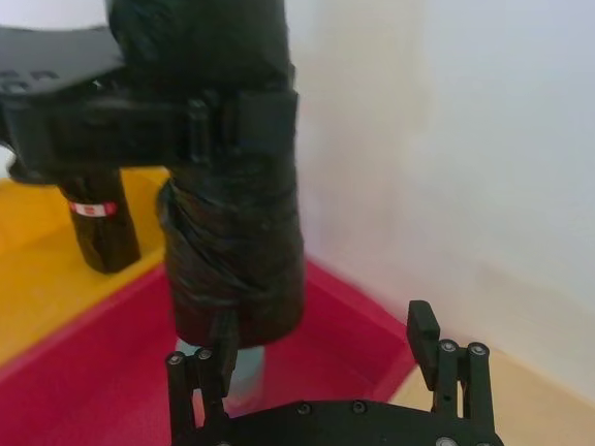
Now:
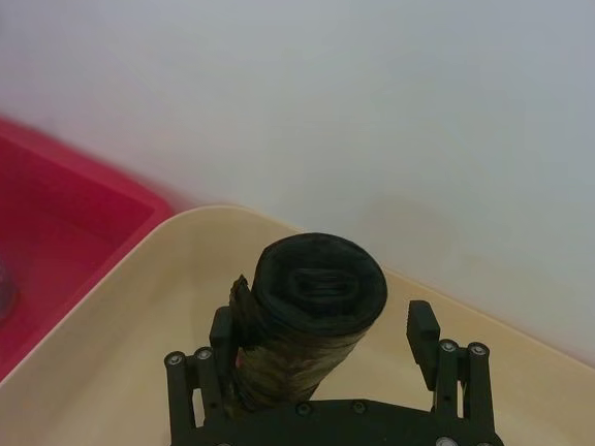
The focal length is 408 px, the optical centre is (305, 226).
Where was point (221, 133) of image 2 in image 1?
[484, 284]
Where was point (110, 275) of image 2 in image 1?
hidden
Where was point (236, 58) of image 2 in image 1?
[529, 223]
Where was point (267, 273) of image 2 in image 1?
moved
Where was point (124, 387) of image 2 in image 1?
out of view
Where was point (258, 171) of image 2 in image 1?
[519, 327]
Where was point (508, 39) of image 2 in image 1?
out of view
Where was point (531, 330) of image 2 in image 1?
out of view
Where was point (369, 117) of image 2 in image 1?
out of view
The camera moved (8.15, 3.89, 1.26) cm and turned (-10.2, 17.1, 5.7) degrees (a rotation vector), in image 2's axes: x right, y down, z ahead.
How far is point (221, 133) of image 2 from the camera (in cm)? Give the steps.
Same point in image 1: (484, 284)
Lens distortion: small
Corrected for the turn = (484, 284) rotated by (10.2, -17.1, -5.7) degrees = (352, 198)
Disparity in x = 352 - 221 = 131 px
Pixels from centre = 352 - 305 = 47 px
Depth = (focal length × move right - pixels from centre × move ahead) / disparity = (408 × 8.15 - 47 × 1.26) / 131 = (3325.2 - 59.22) / 131 = 3265.98 / 131 = 24.9 cm
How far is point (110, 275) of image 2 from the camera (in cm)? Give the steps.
Same point in image 1: hidden, so can't triangulate
Depth ≈ 21.9 cm
